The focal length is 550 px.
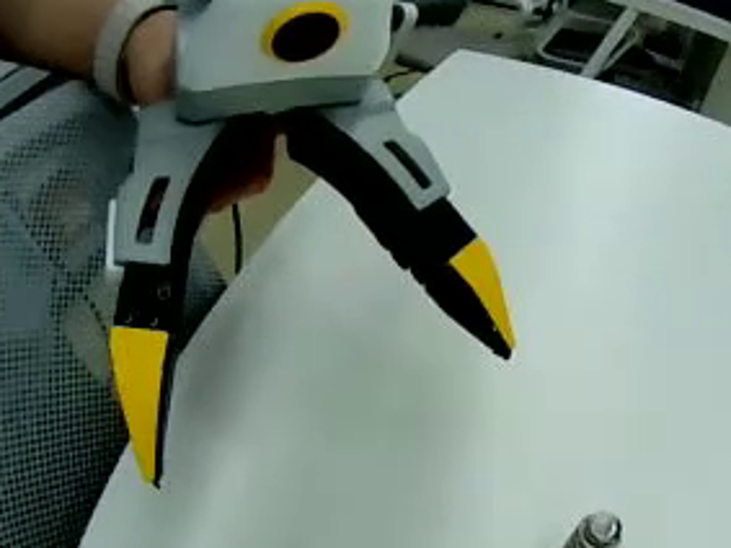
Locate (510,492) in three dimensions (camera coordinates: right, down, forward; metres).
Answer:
(0.062, 0.097, 0.221)

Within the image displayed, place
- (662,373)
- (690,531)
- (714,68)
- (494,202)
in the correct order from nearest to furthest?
(690,531), (662,373), (494,202), (714,68)

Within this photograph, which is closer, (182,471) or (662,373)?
(182,471)

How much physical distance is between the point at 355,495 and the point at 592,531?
11.1 cm

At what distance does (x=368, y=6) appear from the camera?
0.568 feet

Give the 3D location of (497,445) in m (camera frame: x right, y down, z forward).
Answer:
(0.061, 0.081, 0.241)

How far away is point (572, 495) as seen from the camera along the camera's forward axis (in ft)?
0.714

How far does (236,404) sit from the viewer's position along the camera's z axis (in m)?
0.267

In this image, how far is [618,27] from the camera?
1740 millimetres

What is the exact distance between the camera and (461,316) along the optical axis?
8.85 inches

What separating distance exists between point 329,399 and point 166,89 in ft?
0.544

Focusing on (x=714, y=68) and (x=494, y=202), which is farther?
(x=714, y=68)

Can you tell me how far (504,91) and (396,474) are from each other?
0.477 metres

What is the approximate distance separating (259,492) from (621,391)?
0.193 metres

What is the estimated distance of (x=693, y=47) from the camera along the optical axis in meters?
2.623

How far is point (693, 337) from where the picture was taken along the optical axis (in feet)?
0.965

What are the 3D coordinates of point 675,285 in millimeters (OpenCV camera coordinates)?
(209, 0, 331)

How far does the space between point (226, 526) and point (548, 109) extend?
50.4 centimetres

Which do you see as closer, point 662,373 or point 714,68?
point 662,373

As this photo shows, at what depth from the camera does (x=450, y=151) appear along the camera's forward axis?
461 millimetres

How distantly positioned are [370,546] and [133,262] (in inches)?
5.74

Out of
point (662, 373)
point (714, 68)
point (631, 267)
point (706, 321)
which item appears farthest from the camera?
point (714, 68)

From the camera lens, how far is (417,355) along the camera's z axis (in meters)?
0.285
